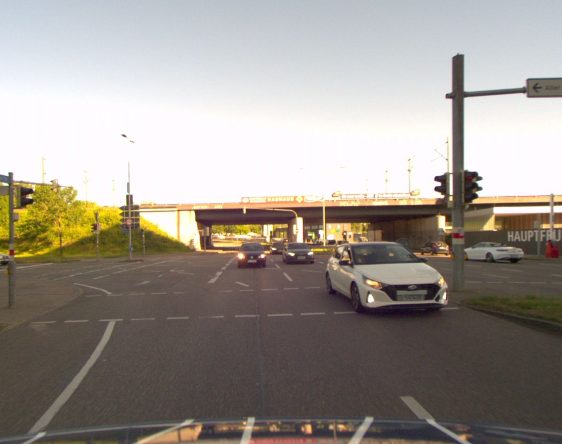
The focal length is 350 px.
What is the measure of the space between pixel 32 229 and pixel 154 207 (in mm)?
16813

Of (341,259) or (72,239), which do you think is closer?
(341,259)

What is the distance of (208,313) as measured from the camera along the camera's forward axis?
26.5 ft

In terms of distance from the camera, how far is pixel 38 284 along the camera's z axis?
14814mm

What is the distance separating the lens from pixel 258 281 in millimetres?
13955

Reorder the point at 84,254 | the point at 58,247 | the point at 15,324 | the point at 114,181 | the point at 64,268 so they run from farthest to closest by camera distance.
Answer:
the point at 114,181, the point at 58,247, the point at 84,254, the point at 64,268, the point at 15,324

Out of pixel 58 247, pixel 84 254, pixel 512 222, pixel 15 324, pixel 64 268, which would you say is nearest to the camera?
pixel 15 324

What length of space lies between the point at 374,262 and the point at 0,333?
8.22 m

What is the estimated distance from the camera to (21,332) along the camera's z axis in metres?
6.50

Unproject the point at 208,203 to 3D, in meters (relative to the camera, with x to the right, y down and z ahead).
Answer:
(-11.17, -2.71, 51.82)

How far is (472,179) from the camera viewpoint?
922cm

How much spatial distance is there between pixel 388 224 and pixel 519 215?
2410 cm

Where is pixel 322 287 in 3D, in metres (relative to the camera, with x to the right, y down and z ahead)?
(1.22, 2.02, 10.76)

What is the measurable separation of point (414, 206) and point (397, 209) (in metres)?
2.52

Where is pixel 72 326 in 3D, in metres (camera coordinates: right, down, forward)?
(-4.43, 2.21, 6.90)

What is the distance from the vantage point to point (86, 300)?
10476 millimetres

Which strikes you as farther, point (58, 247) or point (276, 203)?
point (276, 203)

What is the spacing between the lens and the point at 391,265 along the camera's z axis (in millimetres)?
8400

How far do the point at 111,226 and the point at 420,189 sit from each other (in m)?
42.9

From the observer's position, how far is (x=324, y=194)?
5077 cm

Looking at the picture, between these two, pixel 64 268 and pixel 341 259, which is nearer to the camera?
pixel 341 259

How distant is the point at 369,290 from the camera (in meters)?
7.56

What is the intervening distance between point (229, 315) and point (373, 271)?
3406 mm
